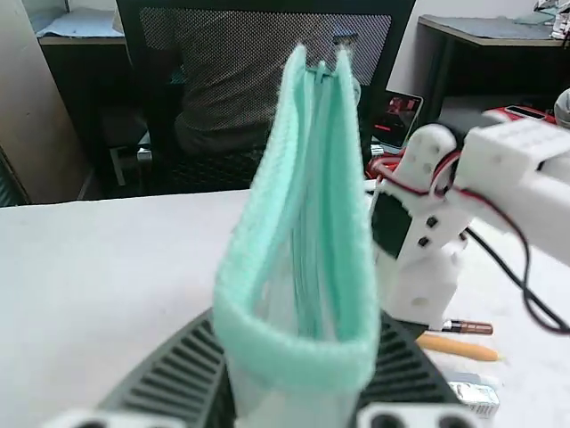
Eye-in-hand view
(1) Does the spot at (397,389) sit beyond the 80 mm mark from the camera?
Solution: yes
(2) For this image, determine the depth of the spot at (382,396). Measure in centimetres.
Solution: roughly 11.3 cm
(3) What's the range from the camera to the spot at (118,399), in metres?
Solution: roughly 0.110 m
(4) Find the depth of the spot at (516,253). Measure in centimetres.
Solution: roughly 40.7 cm
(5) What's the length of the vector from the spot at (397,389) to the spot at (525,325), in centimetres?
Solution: roughly 27.2 cm
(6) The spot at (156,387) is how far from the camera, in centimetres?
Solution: roughly 11.5 cm
